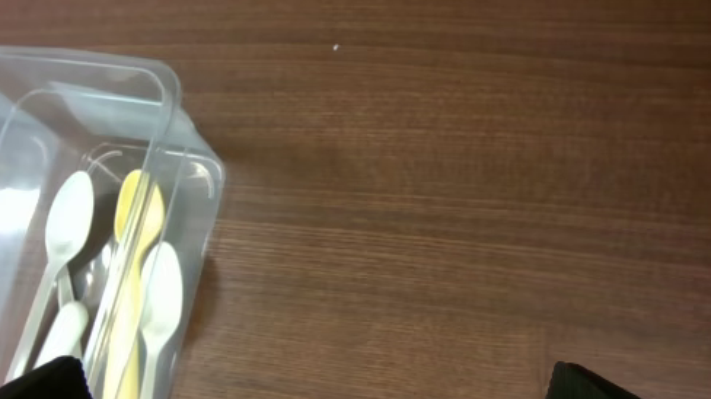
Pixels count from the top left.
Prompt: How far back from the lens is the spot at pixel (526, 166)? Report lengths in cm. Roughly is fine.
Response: 29cm

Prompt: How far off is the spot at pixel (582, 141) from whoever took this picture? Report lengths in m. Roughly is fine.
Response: 0.29m

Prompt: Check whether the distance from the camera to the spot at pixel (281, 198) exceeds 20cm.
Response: yes

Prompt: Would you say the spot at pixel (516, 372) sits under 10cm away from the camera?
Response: no

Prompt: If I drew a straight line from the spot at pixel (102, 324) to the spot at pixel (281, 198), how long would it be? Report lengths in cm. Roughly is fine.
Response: 13cm

